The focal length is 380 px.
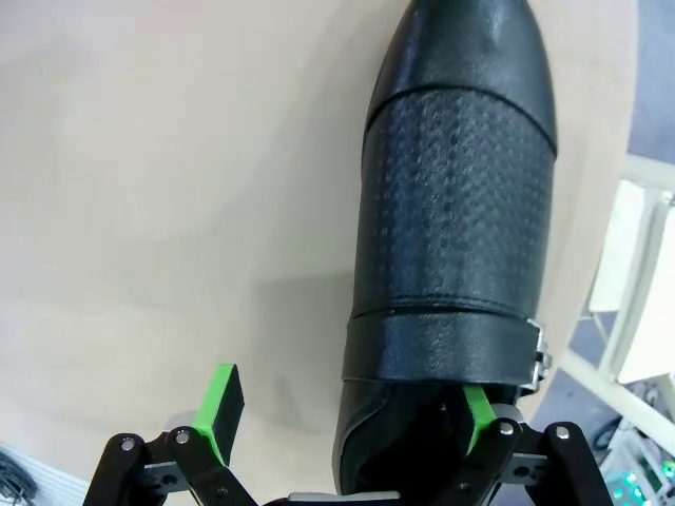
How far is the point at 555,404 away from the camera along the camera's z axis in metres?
1.373

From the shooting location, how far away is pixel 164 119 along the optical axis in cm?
16.2

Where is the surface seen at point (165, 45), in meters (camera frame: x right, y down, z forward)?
(-0.082, -0.102, 0.148)

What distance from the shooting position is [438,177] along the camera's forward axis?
0.115 metres

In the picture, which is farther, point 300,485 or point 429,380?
point 300,485

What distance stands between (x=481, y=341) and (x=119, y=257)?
18.6 cm

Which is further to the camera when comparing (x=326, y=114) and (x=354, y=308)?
(x=326, y=114)

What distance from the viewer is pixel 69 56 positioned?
146 mm

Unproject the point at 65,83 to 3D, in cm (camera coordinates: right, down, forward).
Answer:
(-14.6, -9.5, 15.2)

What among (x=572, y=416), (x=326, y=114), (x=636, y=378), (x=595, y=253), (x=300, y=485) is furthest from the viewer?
(x=572, y=416)

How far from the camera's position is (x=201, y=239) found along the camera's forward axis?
0.185 metres

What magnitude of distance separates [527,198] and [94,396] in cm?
30.0

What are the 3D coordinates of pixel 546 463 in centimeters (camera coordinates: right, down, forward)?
(5.8, 5.6, 8.4)

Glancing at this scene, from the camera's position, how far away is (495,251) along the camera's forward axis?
0.373 feet

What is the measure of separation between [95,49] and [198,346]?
17.7 centimetres

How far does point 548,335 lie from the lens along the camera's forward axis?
0.676ft

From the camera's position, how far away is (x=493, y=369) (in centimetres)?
10.5

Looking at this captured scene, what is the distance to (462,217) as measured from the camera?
0.372ft

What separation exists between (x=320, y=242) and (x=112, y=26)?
6.20 inches

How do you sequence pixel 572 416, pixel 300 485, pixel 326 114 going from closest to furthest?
1. pixel 326 114
2. pixel 300 485
3. pixel 572 416

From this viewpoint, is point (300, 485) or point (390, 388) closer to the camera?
point (390, 388)

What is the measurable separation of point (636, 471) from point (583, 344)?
1.157 metres
